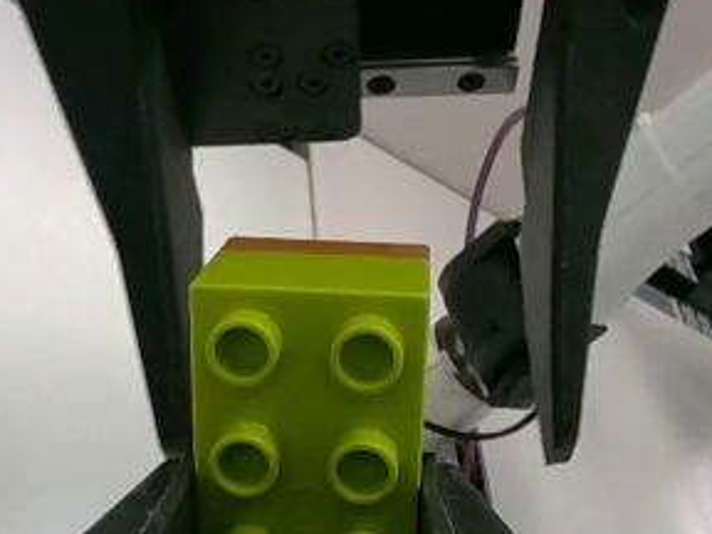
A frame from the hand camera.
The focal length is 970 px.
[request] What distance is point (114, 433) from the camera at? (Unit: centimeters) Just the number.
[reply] 49
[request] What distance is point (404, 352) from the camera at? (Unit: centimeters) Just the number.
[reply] 13
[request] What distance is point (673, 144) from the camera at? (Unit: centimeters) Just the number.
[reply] 47
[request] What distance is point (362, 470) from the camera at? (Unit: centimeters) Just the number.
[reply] 13
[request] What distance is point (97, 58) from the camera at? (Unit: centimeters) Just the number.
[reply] 15
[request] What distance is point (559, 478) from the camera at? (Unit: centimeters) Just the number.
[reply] 72
